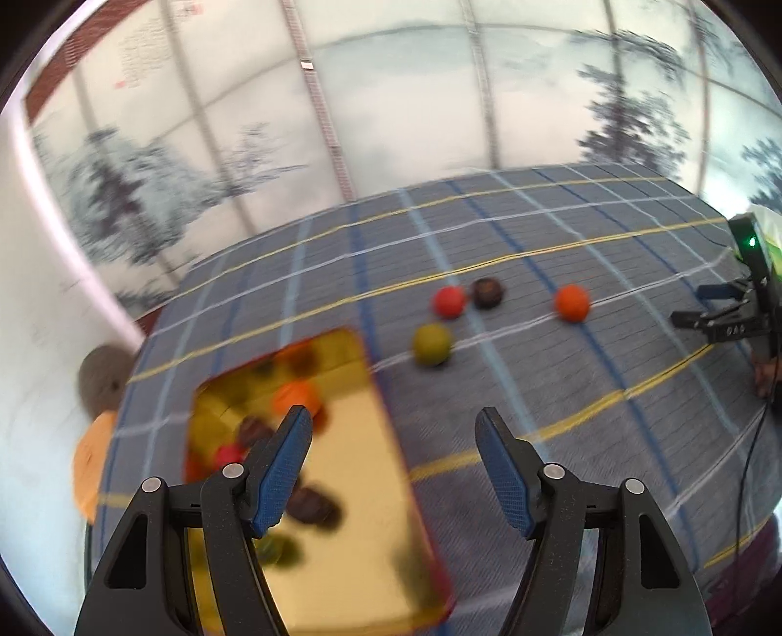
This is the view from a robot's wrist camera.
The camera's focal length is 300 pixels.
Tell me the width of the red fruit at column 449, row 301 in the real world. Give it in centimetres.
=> 3.4
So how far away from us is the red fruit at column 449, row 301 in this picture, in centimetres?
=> 29.0
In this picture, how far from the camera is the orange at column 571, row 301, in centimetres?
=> 24.9
